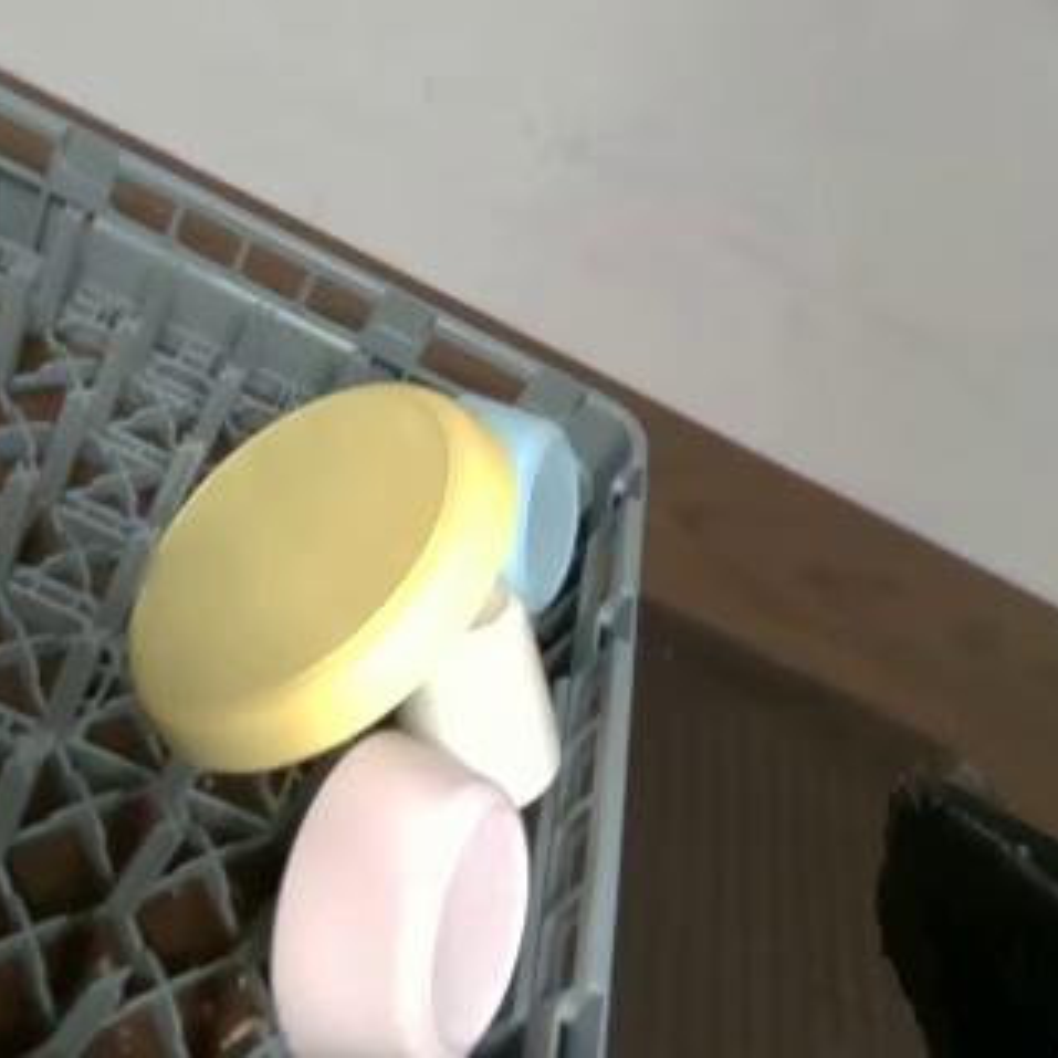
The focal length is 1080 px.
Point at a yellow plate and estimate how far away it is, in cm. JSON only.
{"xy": [336, 542], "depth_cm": 41.2}
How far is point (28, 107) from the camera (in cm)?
55.9
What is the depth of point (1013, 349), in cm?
72.8
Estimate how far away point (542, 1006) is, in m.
0.394
